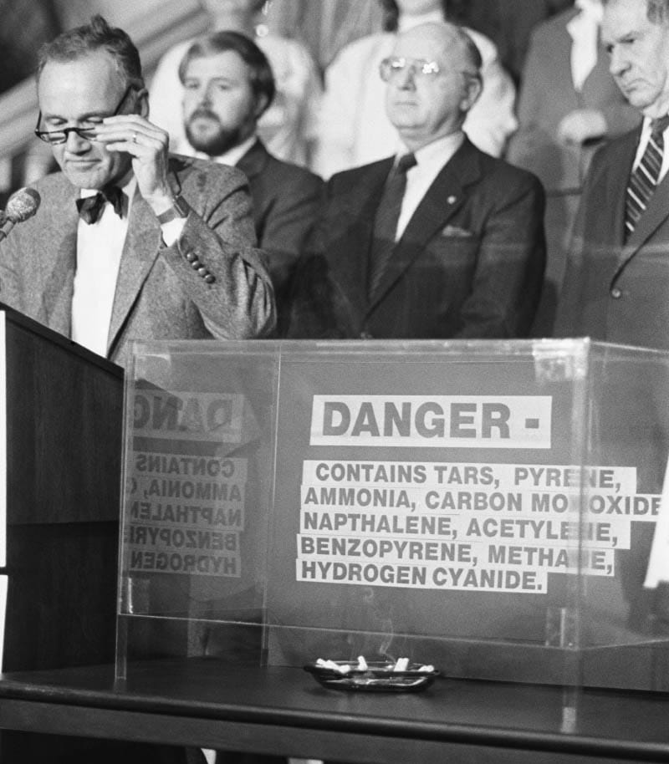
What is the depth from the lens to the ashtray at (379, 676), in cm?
340.4
